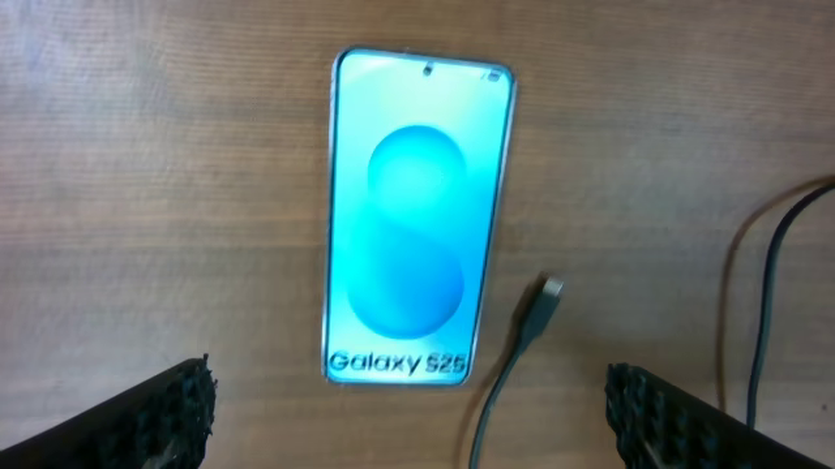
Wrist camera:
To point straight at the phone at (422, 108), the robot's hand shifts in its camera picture up.
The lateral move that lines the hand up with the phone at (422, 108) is 0.1 in right.
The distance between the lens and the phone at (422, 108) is 6.5 in.
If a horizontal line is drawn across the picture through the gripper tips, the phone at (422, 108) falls above it.
